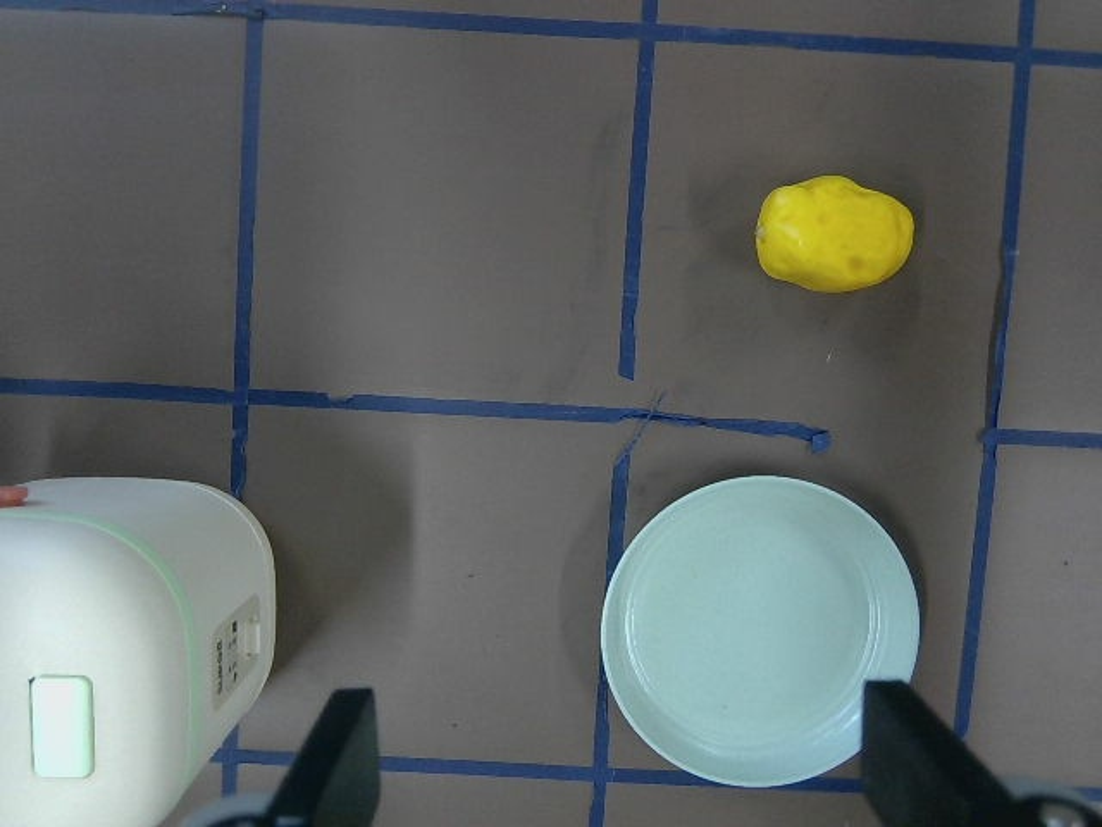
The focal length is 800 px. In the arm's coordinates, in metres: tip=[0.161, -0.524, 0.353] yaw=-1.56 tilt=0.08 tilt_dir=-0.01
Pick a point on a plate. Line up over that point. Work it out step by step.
Plate: at (763, 598)
Where the gripper would land: (575, 495)
Error right in the image: about 0.120 m
Error up in the image: about -0.068 m
Image right, in the arm's axes = (cos(yaw), sin(yaw)) = (cos(-1.56), sin(-1.56)) = (0.011, -1.000)
Image up, in the arm's axes = (-sin(yaw), cos(yaw)) = (1.000, 0.011)
Move = error right * image right + error up * image up = 0.120 * (0.011, -1.000) + (-0.068) * (1.000, 0.011) = (-0.067, -0.121) m
New position = tip + move = (0.161, -0.524) + (-0.067, -0.121) = (0.094, -0.645) m
Length of the move = sqrt((-0.067)^2 + (-0.121)^2) = 0.138 m
Lined up already (within 0.02 m)? 0.138 >= 0.02, so no
